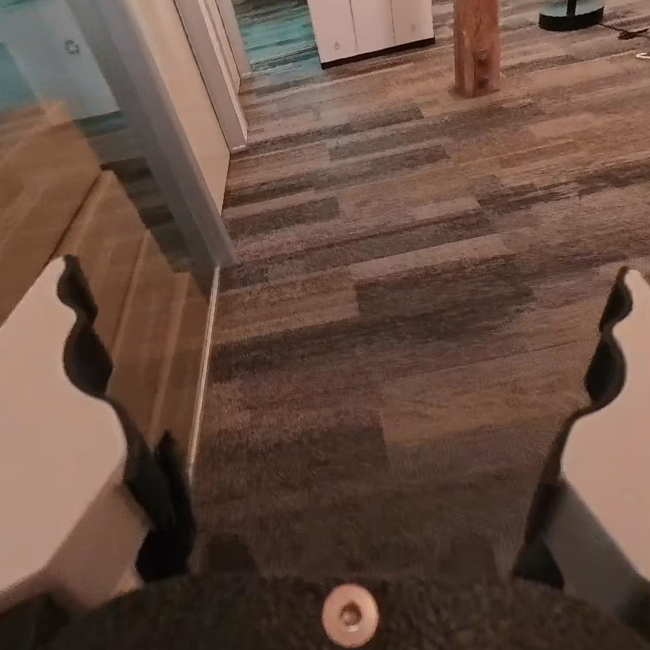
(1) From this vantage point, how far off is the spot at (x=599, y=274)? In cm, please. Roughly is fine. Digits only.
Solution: 133
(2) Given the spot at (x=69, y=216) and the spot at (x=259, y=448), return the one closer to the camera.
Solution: spot at (x=69, y=216)
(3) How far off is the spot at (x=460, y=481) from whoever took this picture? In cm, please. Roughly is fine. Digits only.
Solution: 103
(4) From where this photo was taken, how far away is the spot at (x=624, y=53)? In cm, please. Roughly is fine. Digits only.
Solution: 229
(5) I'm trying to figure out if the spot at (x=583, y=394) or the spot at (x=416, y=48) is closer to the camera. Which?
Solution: spot at (x=583, y=394)
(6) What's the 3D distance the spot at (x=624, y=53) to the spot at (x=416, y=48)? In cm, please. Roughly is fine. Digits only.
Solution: 124
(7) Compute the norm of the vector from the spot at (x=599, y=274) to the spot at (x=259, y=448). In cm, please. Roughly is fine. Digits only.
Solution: 108
